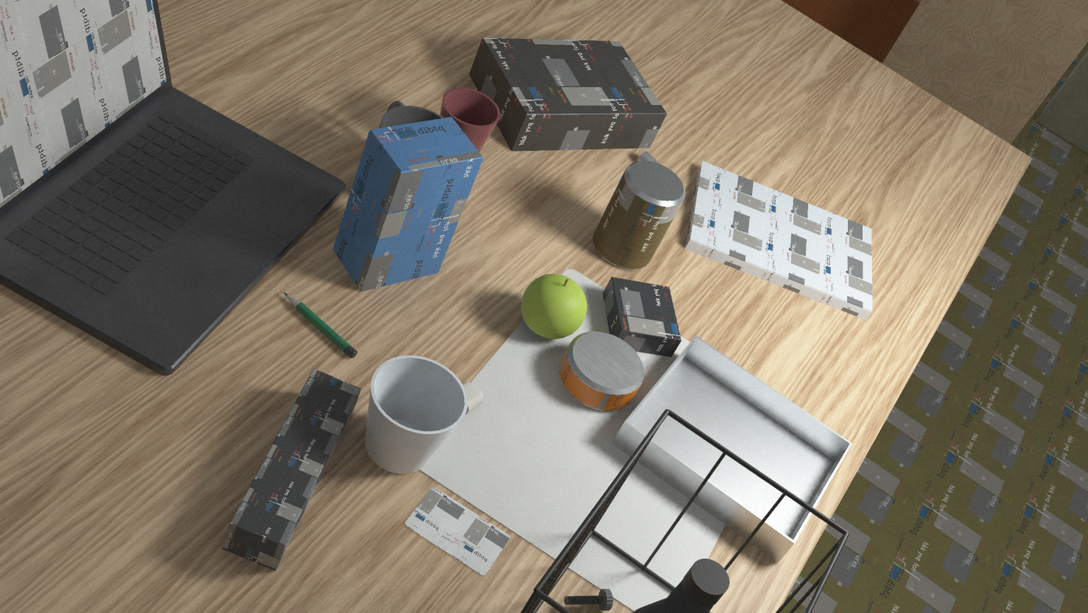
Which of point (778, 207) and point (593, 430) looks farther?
point (778, 207)

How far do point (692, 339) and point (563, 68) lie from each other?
43.3 cm

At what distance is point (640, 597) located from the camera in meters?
1.192

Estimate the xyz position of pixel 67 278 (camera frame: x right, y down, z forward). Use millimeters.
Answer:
(-445, -26, 1210)

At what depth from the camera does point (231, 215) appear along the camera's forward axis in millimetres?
1335

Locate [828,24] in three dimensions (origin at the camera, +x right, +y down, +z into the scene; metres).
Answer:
(0.683, -0.675, 3.105)

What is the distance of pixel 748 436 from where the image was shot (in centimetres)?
137.7

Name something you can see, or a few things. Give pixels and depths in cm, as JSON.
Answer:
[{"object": "book", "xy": [781, 240], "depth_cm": 161.6}, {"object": "box", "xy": [406, 201], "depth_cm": 126.5}]

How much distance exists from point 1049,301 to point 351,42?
2.178 m

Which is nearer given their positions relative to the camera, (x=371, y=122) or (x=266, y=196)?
(x=266, y=196)

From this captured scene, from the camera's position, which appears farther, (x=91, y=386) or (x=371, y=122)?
(x=371, y=122)

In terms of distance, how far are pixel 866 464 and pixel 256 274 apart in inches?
63.73

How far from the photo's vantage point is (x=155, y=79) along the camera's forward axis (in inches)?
55.51

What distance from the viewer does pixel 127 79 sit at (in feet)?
4.475

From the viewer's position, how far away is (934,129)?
1969mm

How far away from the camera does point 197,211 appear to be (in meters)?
1.323

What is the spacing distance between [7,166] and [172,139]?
0.654 ft

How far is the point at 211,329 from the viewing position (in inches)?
48.46
